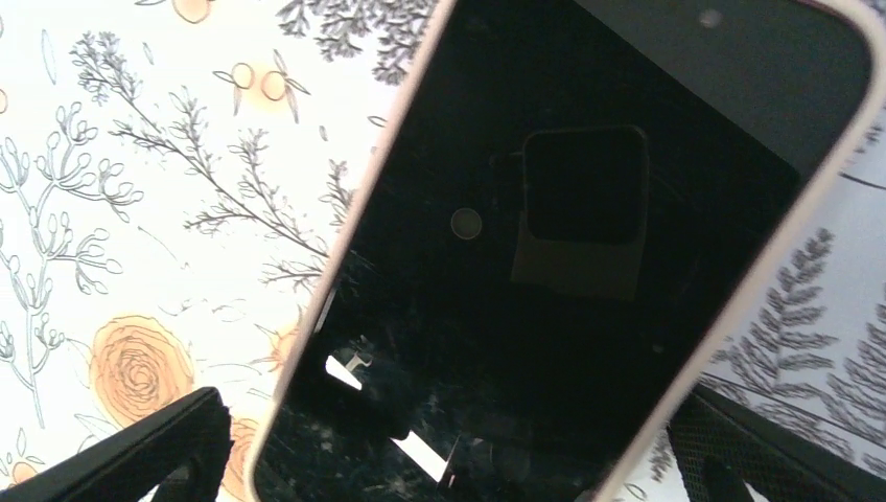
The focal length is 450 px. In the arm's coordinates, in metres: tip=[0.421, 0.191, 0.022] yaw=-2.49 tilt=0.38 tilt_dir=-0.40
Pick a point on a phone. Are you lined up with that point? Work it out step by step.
Phone: at (613, 152)
Spot straight below the gripper: (455, 412)
Offset right in the picture ≈ 0.031 m
Offset up in the picture ≈ 0.053 m
Picture right, in the arm's axes = (cos(yaw), sin(yaw)) = (cos(-2.49), sin(-2.49)) = (-0.795, -0.606)
Picture up, in the arm's axes = (-sin(yaw), cos(yaw)) = (0.606, -0.795)
Move = offset right × picture right + offset up × picture up = 0.031 × (-0.795, -0.606) + 0.053 × (0.606, -0.795) = (0.007, -0.061) m
Target = tip + move = (0.421, 0.191) + (0.007, -0.061) = (0.428, 0.130) m
Length of the move = √(0.007² + (-0.061)²) = 0.061 m
Lined up (within 0.02 m)? 0.061 ≥ 0.02, so no
